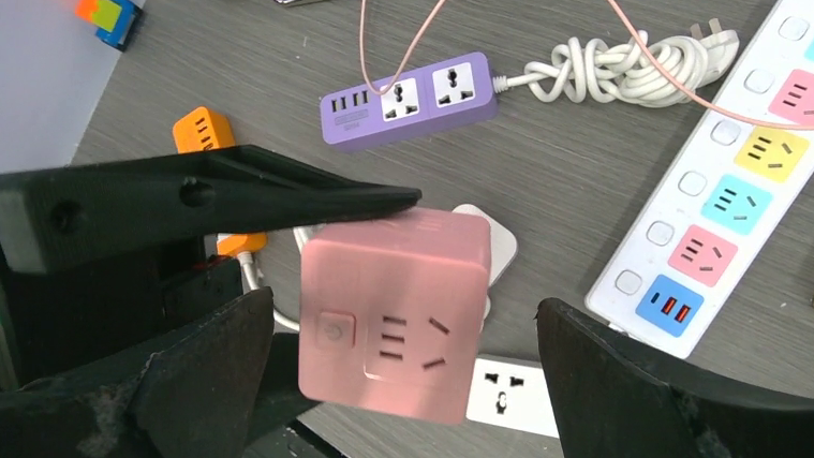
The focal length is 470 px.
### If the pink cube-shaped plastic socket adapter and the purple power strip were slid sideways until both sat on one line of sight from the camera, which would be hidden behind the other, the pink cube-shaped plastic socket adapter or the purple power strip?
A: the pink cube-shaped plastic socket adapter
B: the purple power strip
B

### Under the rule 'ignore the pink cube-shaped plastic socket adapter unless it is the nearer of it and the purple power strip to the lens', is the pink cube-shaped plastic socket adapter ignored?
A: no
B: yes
A

